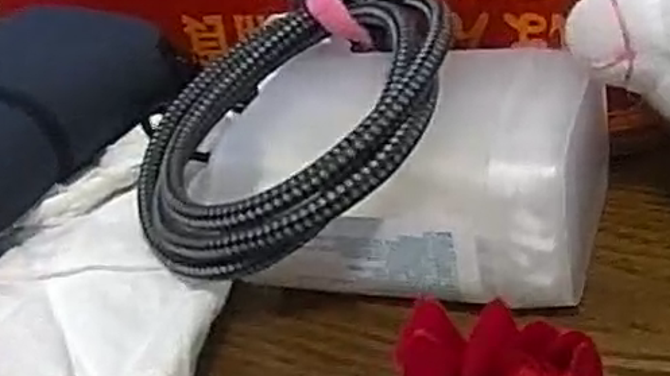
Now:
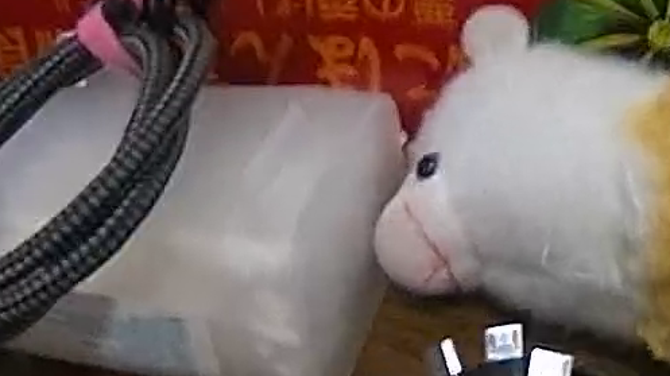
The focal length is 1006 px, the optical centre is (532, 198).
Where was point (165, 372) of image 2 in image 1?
[421, 289]
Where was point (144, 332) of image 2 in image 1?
[410, 249]
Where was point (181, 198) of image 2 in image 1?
[444, 132]
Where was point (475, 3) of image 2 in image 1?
out of view
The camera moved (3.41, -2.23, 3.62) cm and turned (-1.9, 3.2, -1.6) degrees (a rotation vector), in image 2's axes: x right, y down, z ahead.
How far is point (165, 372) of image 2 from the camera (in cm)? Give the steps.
Same point in image 1: (421, 289)
Lens distortion: too large to triangulate
Depth: about 18.7 cm
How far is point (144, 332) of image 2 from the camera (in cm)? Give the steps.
Same point in image 1: (410, 249)
Lens distortion: too large to triangulate
Depth: about 17.9 cm
